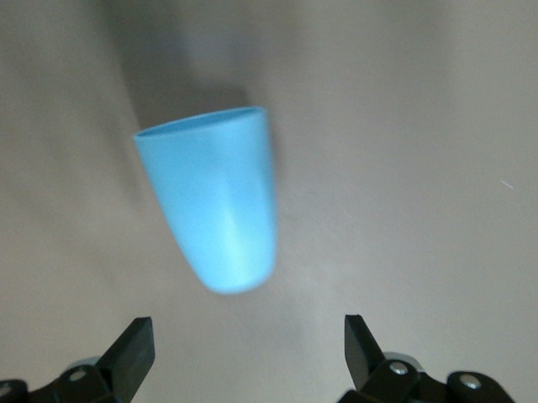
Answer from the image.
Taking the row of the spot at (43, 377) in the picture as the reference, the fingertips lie above it.
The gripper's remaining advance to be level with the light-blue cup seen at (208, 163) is 7 millimeters.
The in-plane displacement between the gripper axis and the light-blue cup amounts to 20 millimeters left and 79 millimeters up.
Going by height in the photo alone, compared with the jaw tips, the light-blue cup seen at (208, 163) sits higher.
